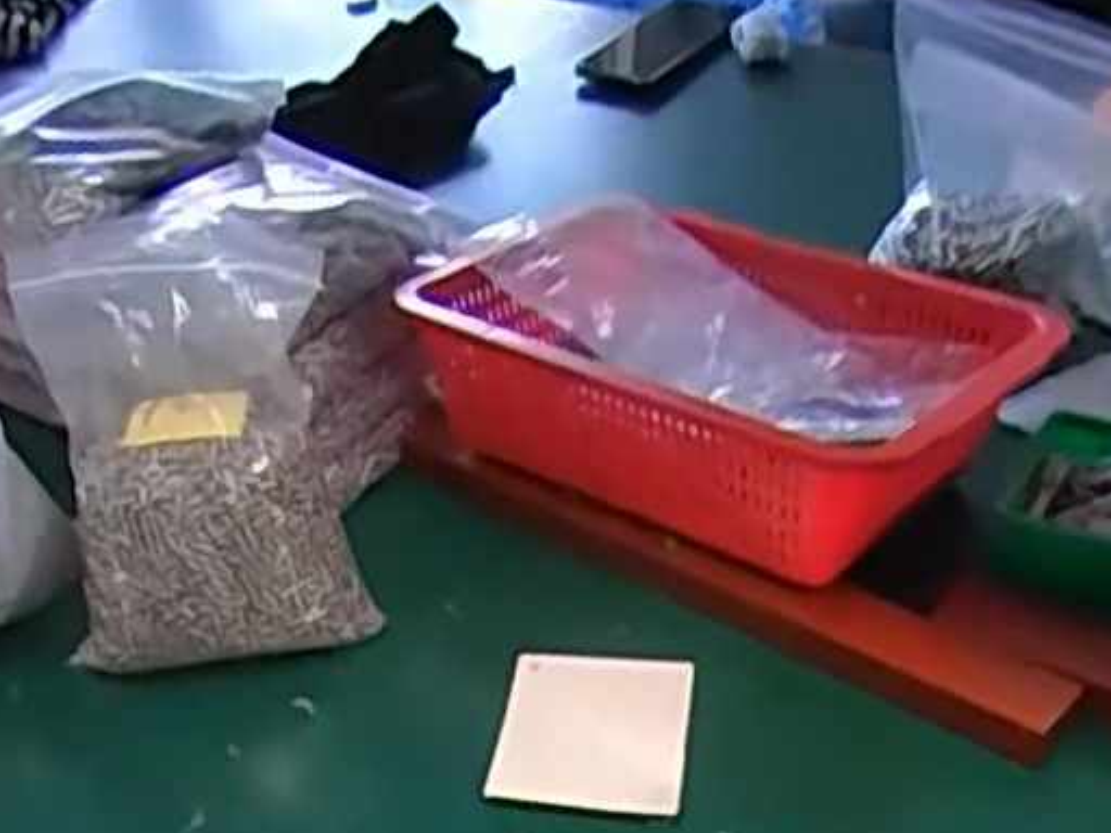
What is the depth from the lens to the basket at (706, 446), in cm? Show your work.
Edges: (394, 300), (974, 455)
Real span across the line of sight ≈ 31.9 cm
Apparent span = √((974 - 394)² + (455 - 300)²) = 600 px
Focal length ≈ 1520 px
Depth = focal length · real span / apparent span = 1520 · 31.9 / 600 = 80.8 cm
